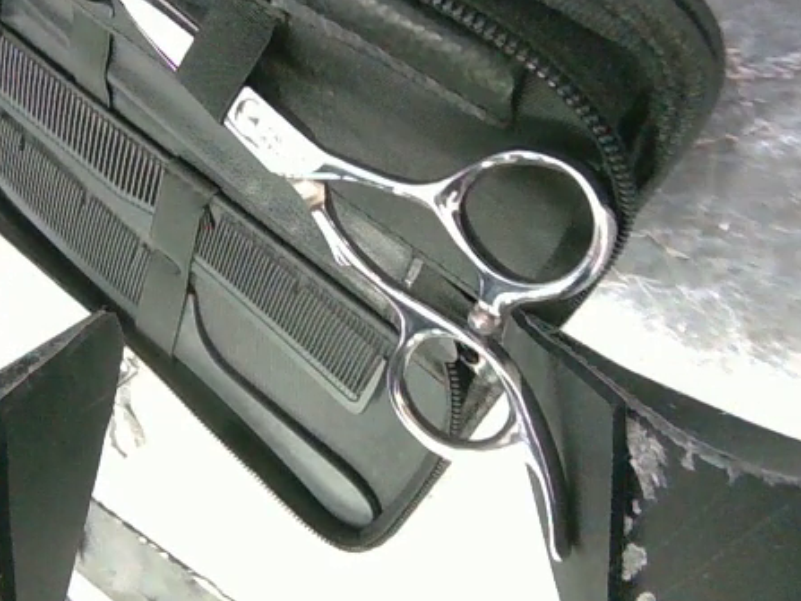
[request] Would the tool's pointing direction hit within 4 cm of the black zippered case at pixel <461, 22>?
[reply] Nope
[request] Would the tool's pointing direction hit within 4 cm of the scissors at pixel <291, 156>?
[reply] Yep
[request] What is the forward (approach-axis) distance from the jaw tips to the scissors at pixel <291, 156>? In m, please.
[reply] About 0.036 m, forward only.
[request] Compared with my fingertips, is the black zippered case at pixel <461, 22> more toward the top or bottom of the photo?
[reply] The black zippered case at pixel <461, 22> is nearer the top of the photo than the fingertips.
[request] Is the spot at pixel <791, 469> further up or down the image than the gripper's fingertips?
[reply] The spot at pixel <791, 469> is further down in the image.
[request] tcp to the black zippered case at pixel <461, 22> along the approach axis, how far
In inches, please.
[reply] The black zippered case at pixel <461, 22>: 1.0 in.
